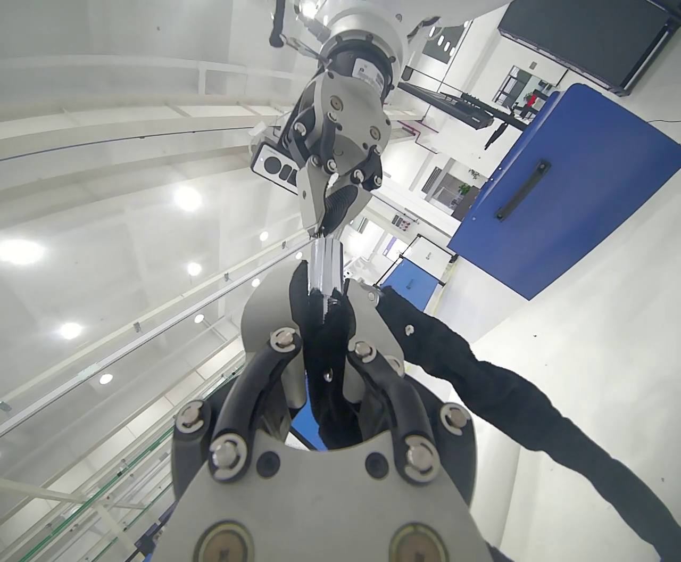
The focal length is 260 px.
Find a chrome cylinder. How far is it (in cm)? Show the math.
Location: (325, 266)
Edges: (308, 276), (342, 276)
Size in the image = 342 - 308 = 34 px
True size ≈ 1.7 cm
Depth = focal length * true size / size in the image = 260 * 1.7 / 34 = 13.0 cm
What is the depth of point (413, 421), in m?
0.066
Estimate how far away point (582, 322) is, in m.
0.359
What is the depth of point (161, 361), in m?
4.869
